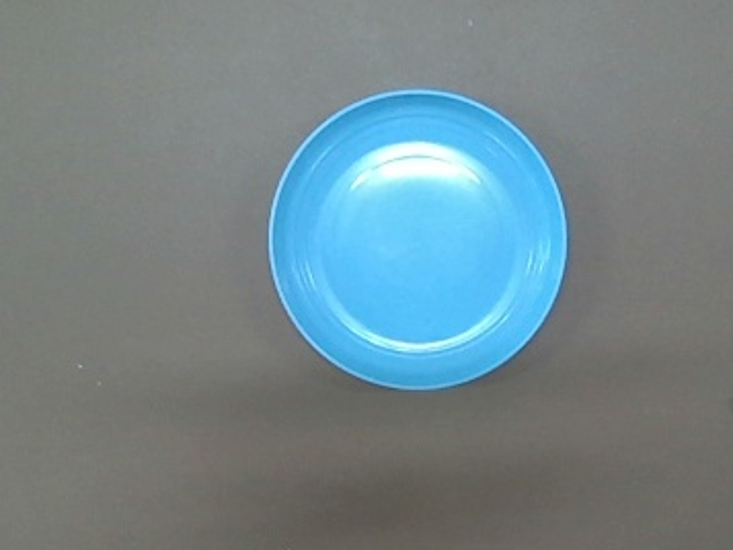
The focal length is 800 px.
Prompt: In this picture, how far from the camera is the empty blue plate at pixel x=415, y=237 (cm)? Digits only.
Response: 54.8

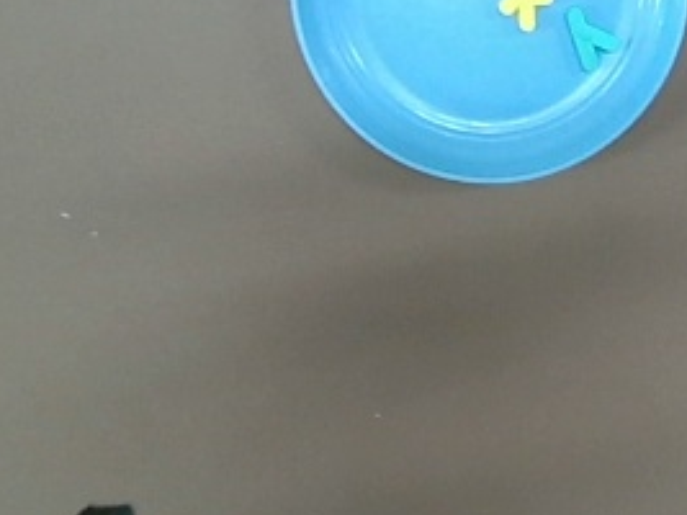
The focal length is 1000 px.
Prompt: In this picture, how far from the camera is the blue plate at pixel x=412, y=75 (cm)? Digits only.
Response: 50.8

